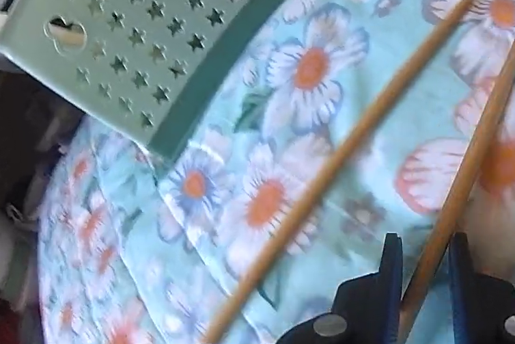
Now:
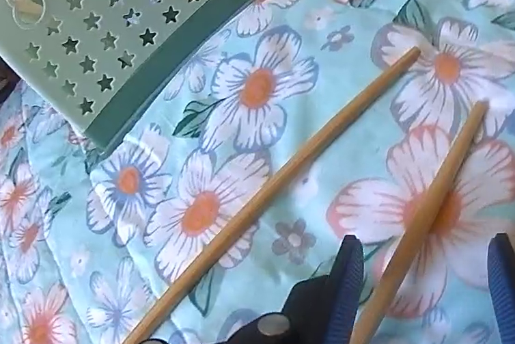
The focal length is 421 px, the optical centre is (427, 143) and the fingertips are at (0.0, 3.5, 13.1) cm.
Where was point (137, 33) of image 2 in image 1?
[185, 41]
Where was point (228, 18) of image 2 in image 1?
[274, 9]
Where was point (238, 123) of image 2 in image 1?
[295, 106]
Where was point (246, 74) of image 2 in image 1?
[298, 58]
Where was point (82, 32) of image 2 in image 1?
[128, 50]
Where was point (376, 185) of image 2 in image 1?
[443, 145]
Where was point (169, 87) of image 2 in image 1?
[224, 86]
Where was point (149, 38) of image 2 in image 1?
[197, 43]
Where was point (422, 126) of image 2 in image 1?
[487, 77]
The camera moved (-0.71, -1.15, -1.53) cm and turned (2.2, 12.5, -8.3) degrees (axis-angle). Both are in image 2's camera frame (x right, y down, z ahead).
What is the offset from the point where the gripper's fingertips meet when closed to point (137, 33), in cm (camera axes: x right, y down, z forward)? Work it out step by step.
Same point in image 1: (185, 41)
Lens distortion: too large to triangulate
Depth ~ 19.3 cm
Right of the camera ~ -16.7 cm
Down from the camera ~ -6.3 cm
From the fingertips = (right, down, depth) - fingertips = (-16.7, -6.3, 19.3) - (0.0, 3.5, 13.1) = (-16.7, -9.8, 6.2) cm
Would the fingertips close on that exact spot? no
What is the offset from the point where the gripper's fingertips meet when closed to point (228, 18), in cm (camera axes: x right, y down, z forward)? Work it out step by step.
Same point in image 1: (274, 9)
Lens distortion: too large to triangulate
Depth ~ 22.4 cm
Right of the camera ~ -12.0 cm
Down from the camera ~ -7.5 cm
From the fingertips = (right, down, depth) - fingertips = (-12.0, -7.5, 22.4) - (0.0, 3.5, 13.1) = (-12.0, -11.0, 9.3) cm
Would the fingertips close on that exact spot? no
